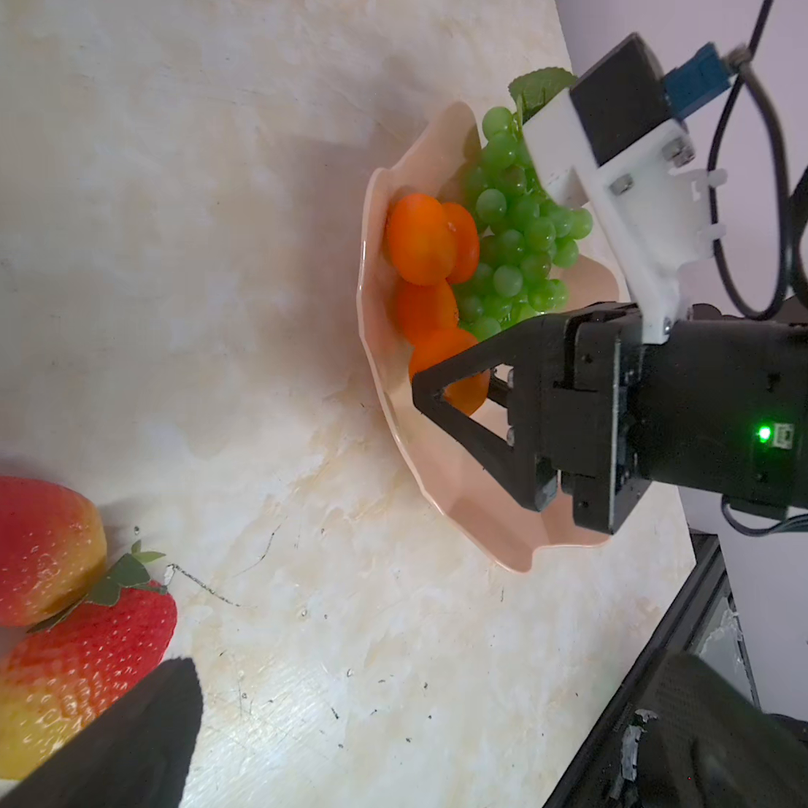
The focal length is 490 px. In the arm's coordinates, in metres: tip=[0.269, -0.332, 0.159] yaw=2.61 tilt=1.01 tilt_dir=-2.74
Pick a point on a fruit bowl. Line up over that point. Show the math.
Fruit bowl: at (430, 157)
Spot straight below the gripper: (177, 626)
Offset right in the image ≈ 0.080 m
Offset up in the image ≈ 0.219 m
Image right, in the arm's axes = (cos(yaw), sin(yaw)) = (cos(2.61), sin(2.61)) = (-0.862, 0.507)
Image up, in the arm's axes = (-sin(yaw), cos(yaw)) = (-0.507, -0.862)
Move = offset right · image right + offset up · image up = 0.080 · (-0.862, 0.507) + 0.219 · (-0.507, -0.862) = (-0.180, -0.148) m
New position = tip + move = (0.269, -0.332) + (-0.180, -0.148) = (0.089, -0.480) m
Length of the move = √((-0.180)² + (-0.148)²) = 0.233 m
Lined up to begin with (within 0.02 m)? 0.233 ≥ 0.02, so no
